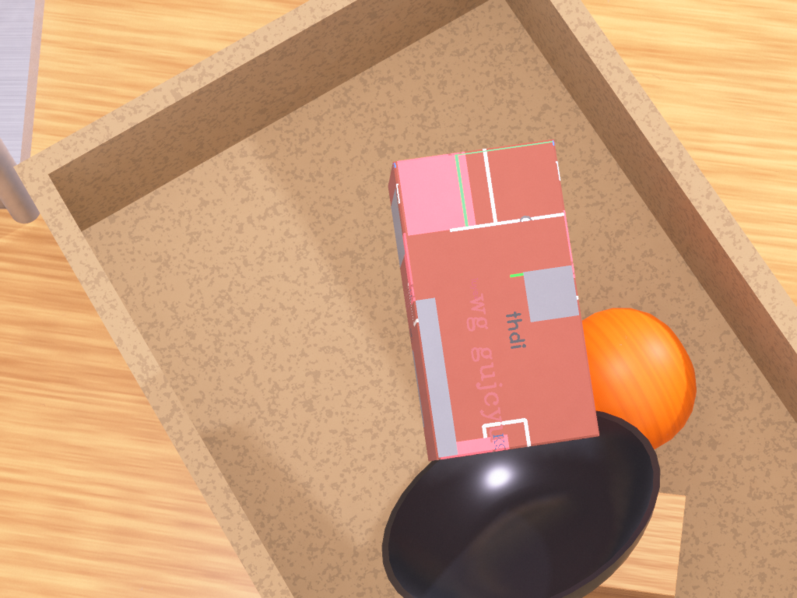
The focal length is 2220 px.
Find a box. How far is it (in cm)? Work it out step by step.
Location: (491, 300)
Edge pixels: (470, 151), (513, 448)
Span in the image = √((513 - 470)² + (448 - 151)²) = 300 px
True span ≈ 12.1 cm
Depth = focal length · true span / span in the image = 2220 · 12.1 / 300 = 89.5 cm
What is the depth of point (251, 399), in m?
1.036
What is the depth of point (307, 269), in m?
1.056
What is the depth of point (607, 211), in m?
1.054
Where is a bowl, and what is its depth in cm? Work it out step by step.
Location: (524, 518)
Edge pixels: (384, 567), (660, 482)
Span in the image = √((660 - 384)² + (567 - 482)²) = 289 px
True span ≈ 12.2 cm
Depth = focal length · true span / span in the image = 2220 · 12.2 / 289 = 93.7 cm
